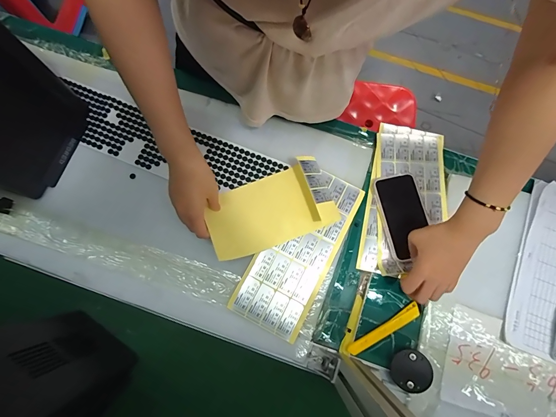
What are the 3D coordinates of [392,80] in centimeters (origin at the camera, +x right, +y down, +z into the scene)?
(54.0, -60.6, 141.2)

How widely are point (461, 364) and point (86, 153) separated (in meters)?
0.724

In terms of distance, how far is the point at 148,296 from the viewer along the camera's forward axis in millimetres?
478

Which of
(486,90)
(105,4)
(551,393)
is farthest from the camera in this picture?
(486,90)

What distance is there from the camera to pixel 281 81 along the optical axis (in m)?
0.410

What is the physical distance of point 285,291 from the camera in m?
0.487

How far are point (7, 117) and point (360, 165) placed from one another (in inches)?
23.44

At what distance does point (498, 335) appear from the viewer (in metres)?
0.476

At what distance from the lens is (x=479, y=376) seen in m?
0.466

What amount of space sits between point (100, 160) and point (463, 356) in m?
0.695

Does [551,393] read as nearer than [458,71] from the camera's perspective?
Yes

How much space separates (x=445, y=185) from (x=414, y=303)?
0.215m

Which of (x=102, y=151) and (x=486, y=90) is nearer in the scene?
(x=102, y=151)

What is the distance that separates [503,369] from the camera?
1.522 ft

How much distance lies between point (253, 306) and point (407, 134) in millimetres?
416

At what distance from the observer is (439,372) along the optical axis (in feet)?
1.527

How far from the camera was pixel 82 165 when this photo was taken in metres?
0.536

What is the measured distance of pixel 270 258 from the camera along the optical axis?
49.9cm

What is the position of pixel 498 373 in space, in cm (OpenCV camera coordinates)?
(34.2, 25.7, 46.3)

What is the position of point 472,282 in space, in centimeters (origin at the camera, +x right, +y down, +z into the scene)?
(32.3, 12.3, 49.6)

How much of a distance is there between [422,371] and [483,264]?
209mm

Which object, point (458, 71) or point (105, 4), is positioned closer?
point (105, 4)

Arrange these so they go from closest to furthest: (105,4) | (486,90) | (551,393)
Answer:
1. (105,4)
2. (551,393)
3. (486,90)
